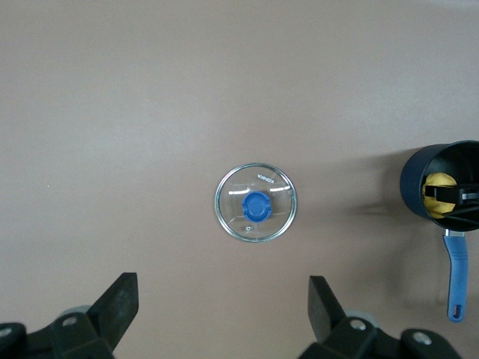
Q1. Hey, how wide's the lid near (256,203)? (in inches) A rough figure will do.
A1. 7 inches.

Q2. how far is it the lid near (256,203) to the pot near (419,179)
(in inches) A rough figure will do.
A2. 12 inches.

